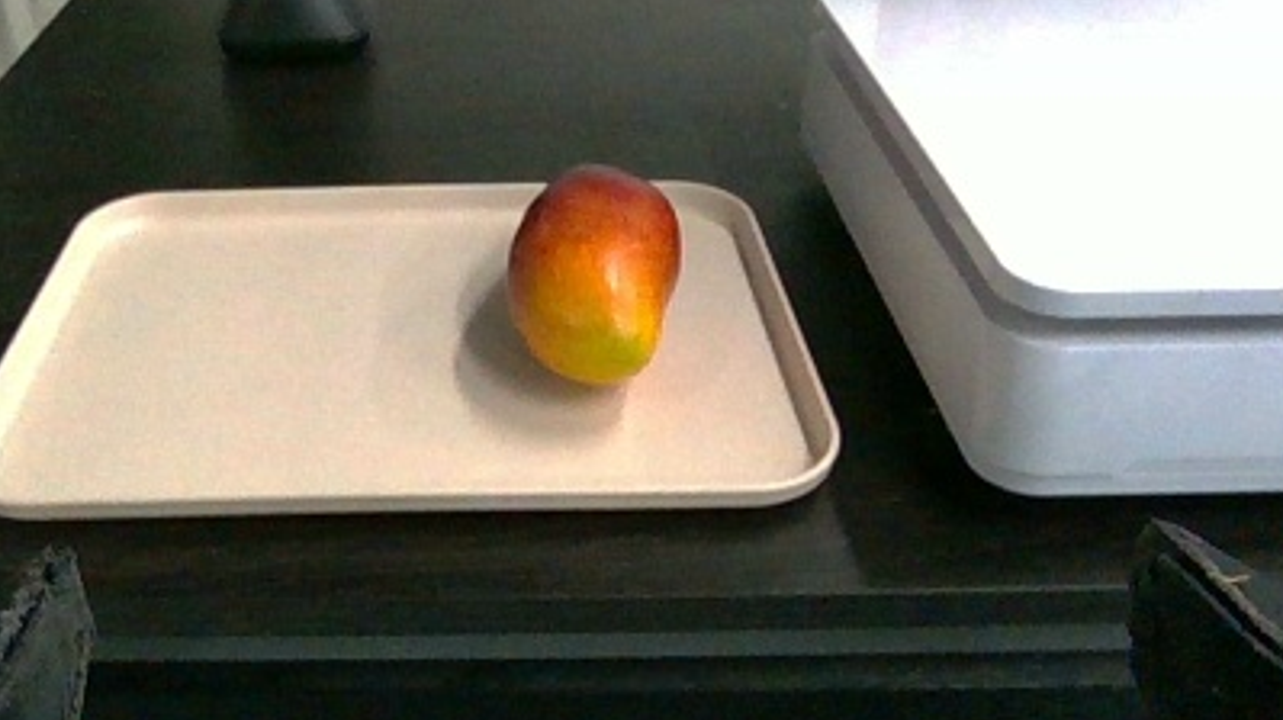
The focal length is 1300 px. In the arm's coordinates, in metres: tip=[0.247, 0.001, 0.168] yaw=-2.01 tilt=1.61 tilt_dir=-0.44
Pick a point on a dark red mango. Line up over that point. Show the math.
Dark red mango: pixel (593, 274)
Where the gripper would land: below the picture
Gap right in the picture: about 0.031 m
Gap up in the picture: about 0.322 m
Picture right, in the arm's axes = (cos(yaw), sin(yaw)) = (cos(-2.01), sin(-2.01)) = (-0.425, -0.905)
Picture up, in the arm's axes = (-sin(yaw), cos(yaw)) = (0.905, -0.425)
Move = gap right * picture right + gap up * picture up = 0.031 * (-0.425, -0.905) + 0.322 * (0.905, -0.425) = (0.278, -0.165) m
New position = tip + move = (0.247, 0.001) + (0.278, -0.165) = (0.525, -0.164) m
Length of the move = sqrt(0.278^2 + (-0.165)^2) = 0.323 m
Lined up to begin with (within 0.02 m)? 0.323 >= 0.02, so no
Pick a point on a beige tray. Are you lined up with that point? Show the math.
Beige tray: pixel (236, 413)
Where the gripper would land: below the picture
Gap right in the picture: about -0.098 m
Gap up in the picture: about 0.316 m
Picture right, in the arm's axes = (cos(yaw), sin(yaw)) = (cos(-2.01), sin(-2.01)) = (-0.425, -0.905)
Picture up, in the arm's axes = (-sin(yaw), cos(yaw)) = (0.905, -0.425)
Move = gap right * picture right + gap up * picture up = -0.098 * (-0.425, -0.905) + 0.316 * (0.905, -0.425) = (0.328, -0.046) m
New position = tip + move = (0.247, 0.001) + (0.328, -0.046) = (0.575, -0.045) m
Length of the move = sqrt(0.328^2 + (-0.046)^2) = 0.331 m
Lined up (within 0.02 m)? 0.331 >= 0.02, so no
